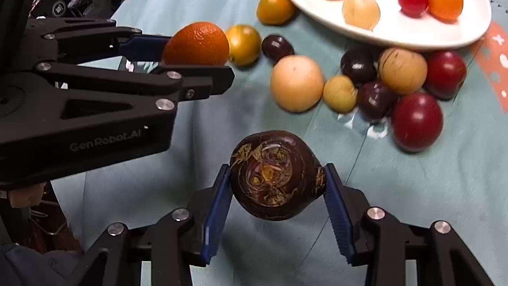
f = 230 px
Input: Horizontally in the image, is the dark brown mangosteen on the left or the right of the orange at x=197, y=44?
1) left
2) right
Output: 2
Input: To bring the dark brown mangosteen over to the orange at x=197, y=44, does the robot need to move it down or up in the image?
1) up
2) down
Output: 1
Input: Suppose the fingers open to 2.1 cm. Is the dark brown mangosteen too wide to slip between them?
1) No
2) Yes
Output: 2
